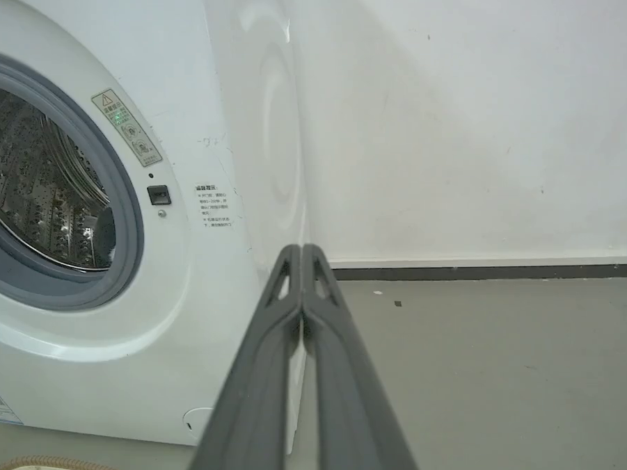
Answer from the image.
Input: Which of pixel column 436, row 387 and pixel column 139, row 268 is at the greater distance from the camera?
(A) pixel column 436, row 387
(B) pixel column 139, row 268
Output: (A)
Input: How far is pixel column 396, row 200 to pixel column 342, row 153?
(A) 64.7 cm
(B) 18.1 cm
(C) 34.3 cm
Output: (B)
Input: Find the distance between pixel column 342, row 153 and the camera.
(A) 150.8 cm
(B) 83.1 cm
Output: (B)
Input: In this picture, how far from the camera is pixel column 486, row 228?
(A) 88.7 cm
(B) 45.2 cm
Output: (A)
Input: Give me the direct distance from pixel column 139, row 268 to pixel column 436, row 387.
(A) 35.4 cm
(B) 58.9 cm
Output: (B)
